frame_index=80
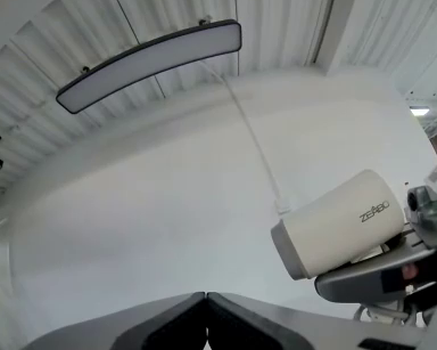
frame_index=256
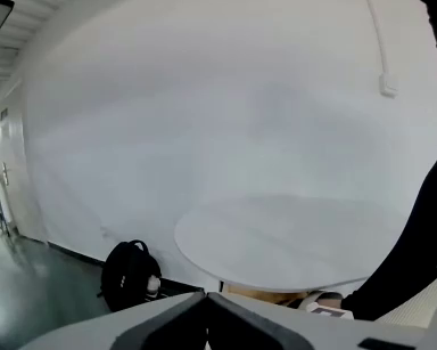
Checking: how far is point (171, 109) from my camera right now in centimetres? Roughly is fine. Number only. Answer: 82
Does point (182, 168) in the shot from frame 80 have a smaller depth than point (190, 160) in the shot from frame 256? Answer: no
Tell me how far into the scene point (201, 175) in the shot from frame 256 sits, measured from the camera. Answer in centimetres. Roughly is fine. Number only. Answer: 85
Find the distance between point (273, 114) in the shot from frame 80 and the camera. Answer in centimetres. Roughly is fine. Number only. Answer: 126
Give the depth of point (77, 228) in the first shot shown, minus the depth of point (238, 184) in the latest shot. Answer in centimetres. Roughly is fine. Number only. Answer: 21
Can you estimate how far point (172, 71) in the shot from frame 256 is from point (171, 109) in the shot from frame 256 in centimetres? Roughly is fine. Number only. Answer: 19
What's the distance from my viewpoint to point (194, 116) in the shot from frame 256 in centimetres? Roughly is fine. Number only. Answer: 81
